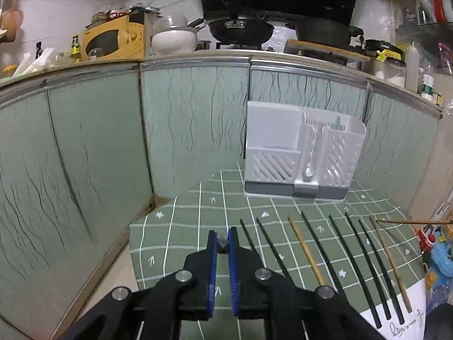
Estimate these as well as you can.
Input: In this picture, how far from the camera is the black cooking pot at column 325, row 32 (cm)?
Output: 61
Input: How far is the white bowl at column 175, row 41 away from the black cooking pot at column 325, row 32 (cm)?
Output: 66
